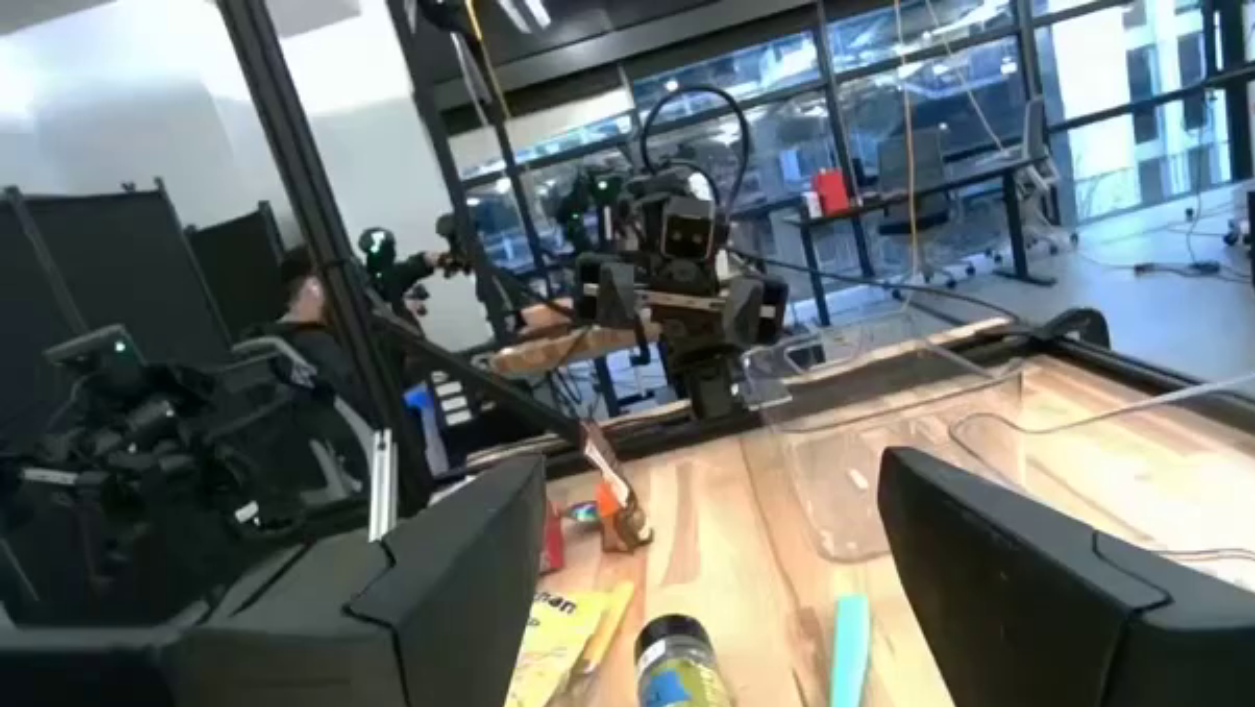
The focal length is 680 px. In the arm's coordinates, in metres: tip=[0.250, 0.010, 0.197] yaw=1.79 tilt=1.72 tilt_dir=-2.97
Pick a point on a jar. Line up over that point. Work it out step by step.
Jar: pixel (678, 678)
Spot straight below the gripper: below the picture
Gap right in the picture ≈ -0.054 m
Gap up in the picture ≈ 0.187 m
Picture right, in the arm's axes = (cos(yaw), sin(yaw)) = (cos(1.79), sin(1.79)) = (-0.217, 0.976)
Picture up, in the arm's axes = (-sin(yaw), cos(yaw)) = (-0.976, -0.217)
Move = gap right × picture right + gap up × picture up = -0.054 × (-0.217, 0.976) + 0.187 × (-0.976, -0.217) = (-0.171, -0.093) m
Goal = tip + move = (0.250, 0.010) + (-0.171, -0.093) = (0.079, -0.083) m
Distance to move = √((-0.171)² + (-0.093)²) = 0.195 m
Lined up to begin with (within 0.02 m)? 0.195 ≥ 0.02, so no
